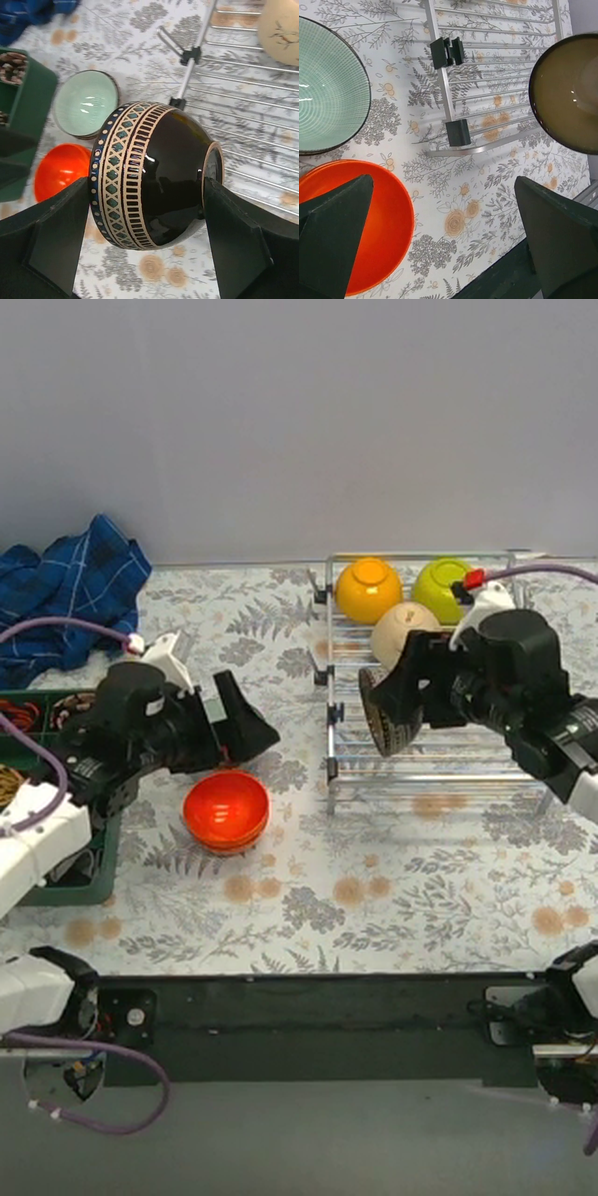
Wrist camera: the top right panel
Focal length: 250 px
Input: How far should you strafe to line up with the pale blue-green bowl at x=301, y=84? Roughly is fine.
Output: left: 14 centimetres
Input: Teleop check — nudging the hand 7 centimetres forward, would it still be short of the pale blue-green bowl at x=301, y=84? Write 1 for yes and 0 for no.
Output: 1
